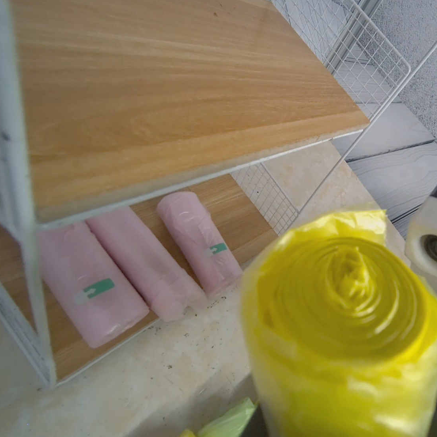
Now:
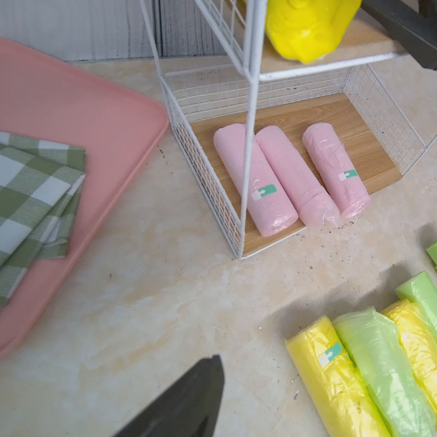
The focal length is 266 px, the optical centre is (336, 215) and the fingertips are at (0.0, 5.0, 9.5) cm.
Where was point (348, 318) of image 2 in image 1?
[216, 427]
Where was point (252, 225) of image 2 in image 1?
[75, 335]
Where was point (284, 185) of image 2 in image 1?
[128, 275]
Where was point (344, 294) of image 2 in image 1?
[215, 389]
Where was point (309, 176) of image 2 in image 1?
[164, 258]
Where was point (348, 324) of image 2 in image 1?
[217, 433]
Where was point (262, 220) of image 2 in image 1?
[90, 327]
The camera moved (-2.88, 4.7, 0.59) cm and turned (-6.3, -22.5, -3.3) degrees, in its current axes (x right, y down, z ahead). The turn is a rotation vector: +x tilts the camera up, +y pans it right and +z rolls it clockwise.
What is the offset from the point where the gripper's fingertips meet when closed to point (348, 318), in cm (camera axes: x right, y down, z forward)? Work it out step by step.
Same point in image 1: (216, 427)
Lens distortion: small, but non-square pixels can throw off triangulation
Depth ≈ 28.7 cm
Right of the camera ≈ 1.3 cm
Down from the camera ≈ 10.4 cm
From the fingertips = (right, down, depth) - fingertips = (1.3, 10.4, 28.7) - (0.0, 5.0, 9.5) = (1.3, 5.4, 19.2) cm
If I closed now, would that point be between the fingertips? no
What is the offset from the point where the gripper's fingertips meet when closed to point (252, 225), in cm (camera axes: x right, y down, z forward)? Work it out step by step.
Same point in image 1: (75, 335)
Lens distortion: small, but non-square pixels can throw off triangulation
Depth ≈ 32.4 cm
Right of the camera = (x - centre x) · depth / focal length = (252 - 336) · 32.4 / 266 = -10.2 cm
Down from the camera = (y - centre y) · depth / focal length = (225 - 215) · 32.4 / 266 = 1.2 cm
From the fingertips = (right, down, depth) - fingertips = (-10.2, 1.2, 32.4) - (0.0, 5.0, 9.5) = (-10.2, -3.8, 22.9) cm
If I closed now, would that point be between the fingertips? no
